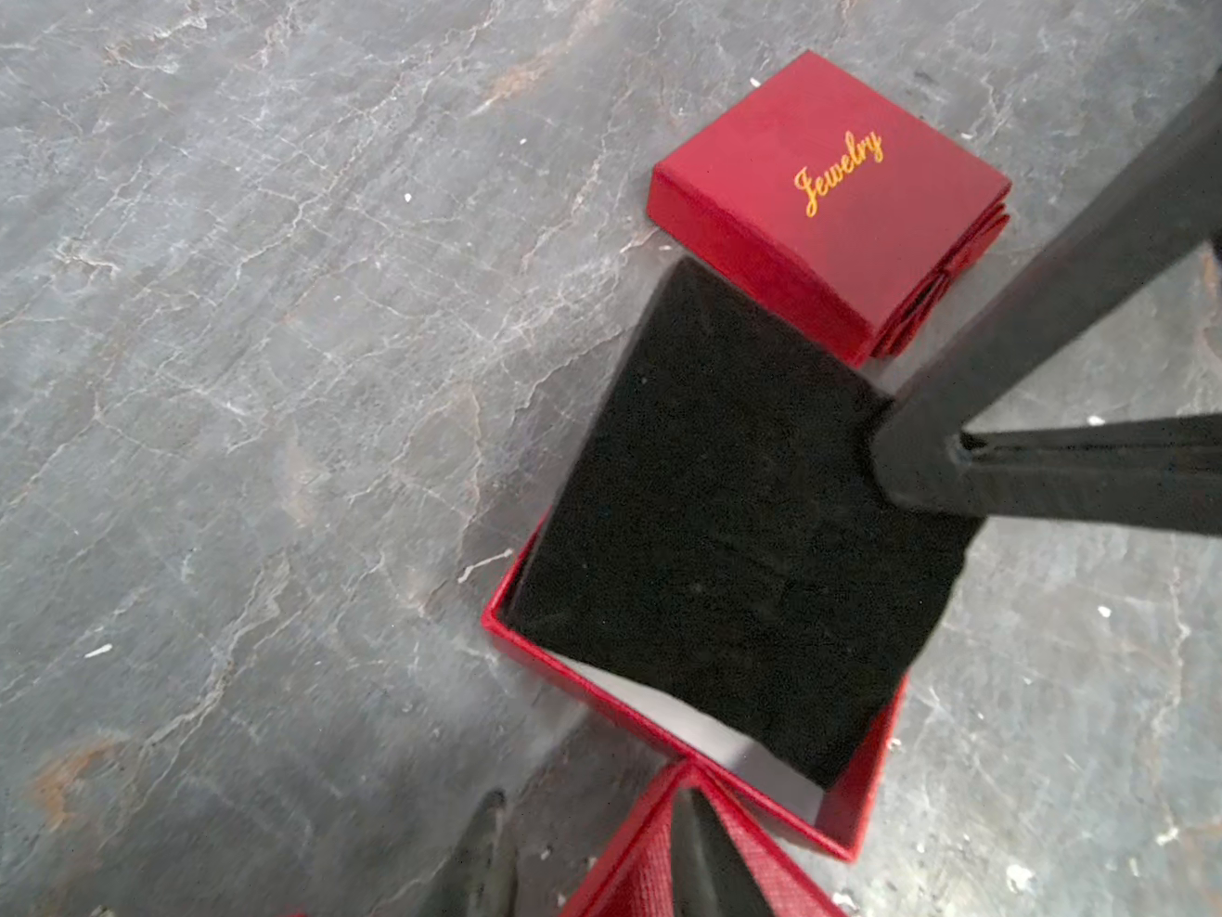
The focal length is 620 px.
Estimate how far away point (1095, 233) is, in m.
0.089
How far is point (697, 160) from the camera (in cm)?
19.8
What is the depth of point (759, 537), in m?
0.122
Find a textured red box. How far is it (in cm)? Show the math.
Pixel: (822, 195)
Opposite edges: (720, 118), (945, 287)
Span in pixels = sqrt((945 - 720)^2 + (287 - 118)^2) = 281 px
Real span ≈ 8.8 cm
Depth = focal length * real span / span in pixels = 620 * 8.8 / 281 = 19.4 cm
